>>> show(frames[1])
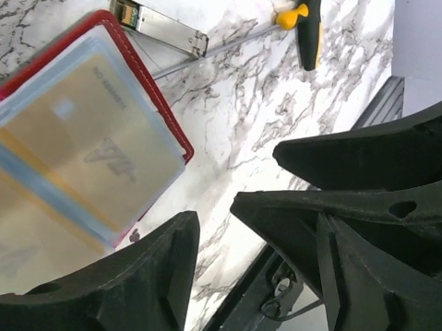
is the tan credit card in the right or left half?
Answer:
Left
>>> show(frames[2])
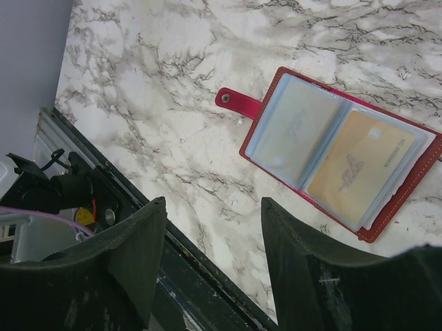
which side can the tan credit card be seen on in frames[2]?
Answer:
Right
